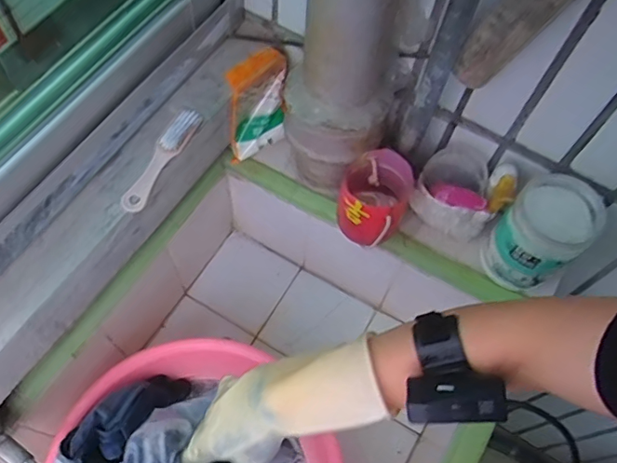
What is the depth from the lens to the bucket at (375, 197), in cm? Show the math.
Edges: (375, 149), (375, 246)
True size across the view ≈ 13.4 cm
Size in pixels = 246 − 149 = 97 px
Focal length ≈ 530 px
Depth = focal length × true size / size in pixels = 530 × 13.4 / 97 = 73.2 cm
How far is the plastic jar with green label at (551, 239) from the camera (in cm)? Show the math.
Edges: (583, 181), (500, 286)
True size across the view ≈ 17.8 cm
Size in pixels = √((583 − 500)² + (286 − 181)²) = 134 px
Depth = focal length × true size / size in pixels = 530 × 17.8 / 134 = 70.4 cm
